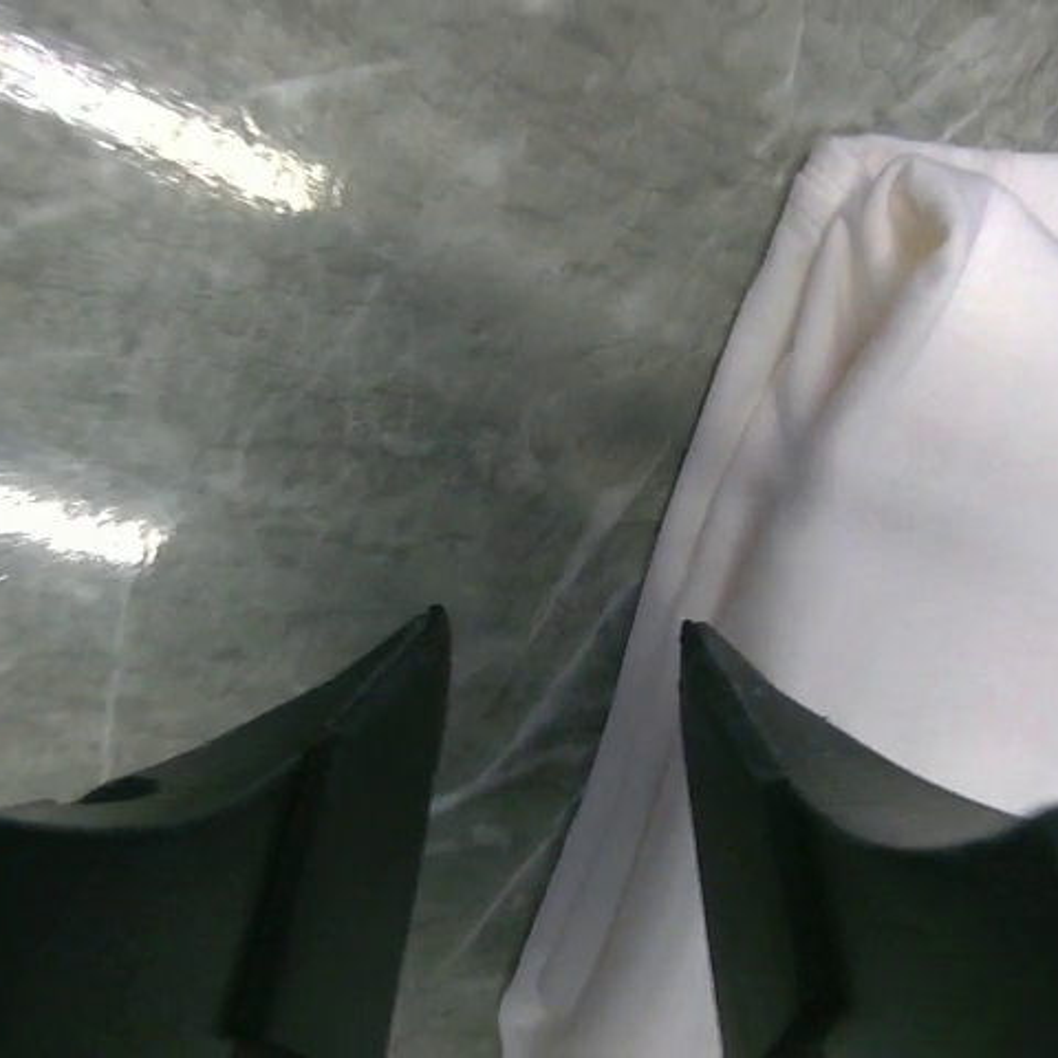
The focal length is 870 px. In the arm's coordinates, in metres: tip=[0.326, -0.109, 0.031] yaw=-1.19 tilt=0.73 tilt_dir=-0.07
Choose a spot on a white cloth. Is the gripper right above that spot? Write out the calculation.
White cloth: at (988, 505)
Where the gripper would land: (527, 600)
Error right in the picture: about 0.084 m
Error up in the picture: about 0.019 m
Picture right, in the arm's axes = (cos(yaw), sin(yaw)) = (cos(-1.19), sin(-1.19)) = (0.372, -0.928)
Picture up, in the arm's axes = (-sin(yaw), cos(yaw)) = (0.928, 0.372)
Move = error right * picture right + error up * picture up = 0.084 * (0.372, -0.928) + 0.019 * (0.928, 0.372) = (0.049, -0.071) m
Target = tip + move = (0.326, -0.109) + (0.049, -0.071) = (0.375, -0.180) m
Distance to move = sqrt(0.049^2 + (-0.071)^2) = 0.086 m
Lined up (within 0.02 m)? 0.086 >= 0.02, so no
